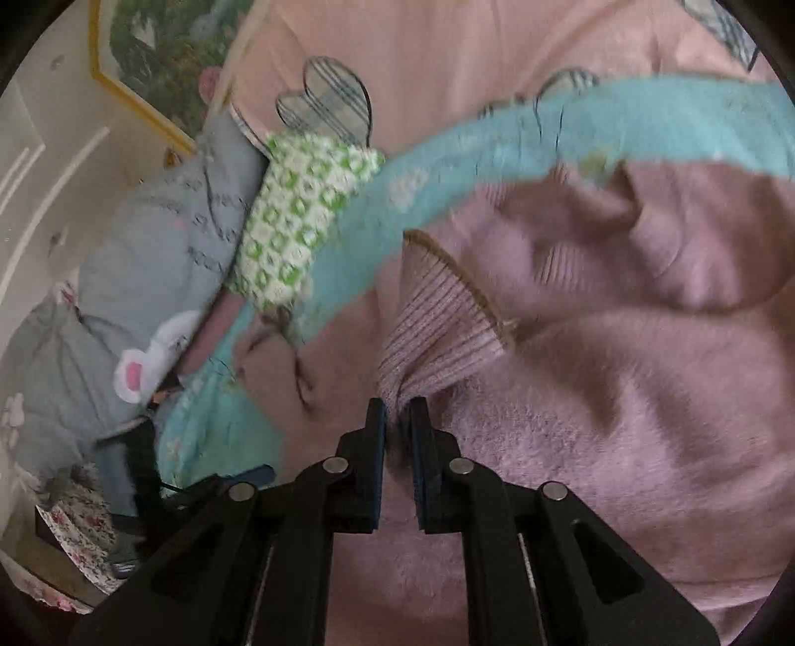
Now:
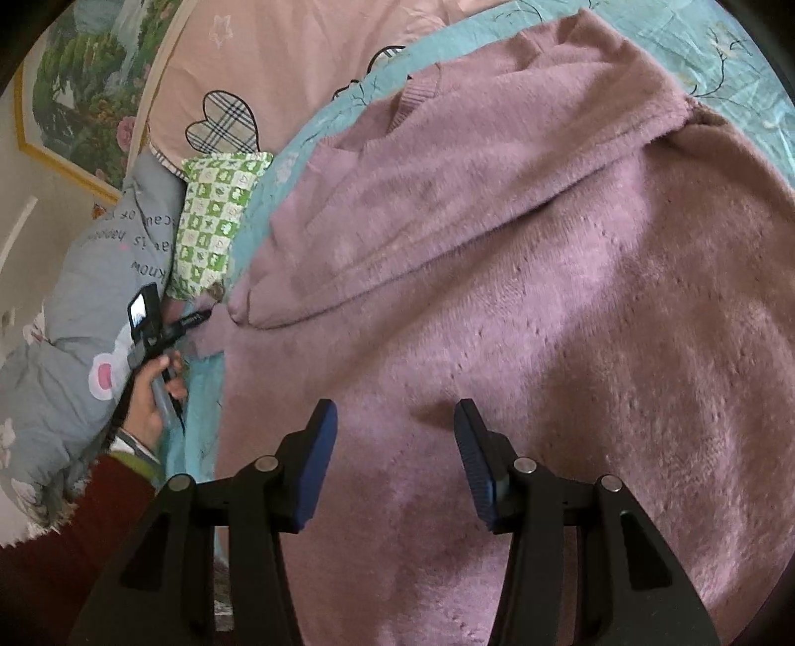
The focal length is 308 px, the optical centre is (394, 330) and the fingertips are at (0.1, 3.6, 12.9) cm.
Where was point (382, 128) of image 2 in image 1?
[581, 230]
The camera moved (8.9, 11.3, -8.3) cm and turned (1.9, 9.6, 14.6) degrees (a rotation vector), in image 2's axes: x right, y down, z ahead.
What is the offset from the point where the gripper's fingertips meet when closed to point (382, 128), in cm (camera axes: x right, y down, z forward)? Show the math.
In image 1: (581, 230)
Lens distortion: too large to triangulate
Depth: about 24.6 cm
Right of the camera: about -1.1 cm
Down from the camera: about -19.1 cm
Offset = (right, down, depth) - fingertips = (-1.1, -19.1, 24.6) - (0.1, 3.6, 12.9) = (-1.2, -22.7, 11.7) cm
Between the fingers? no
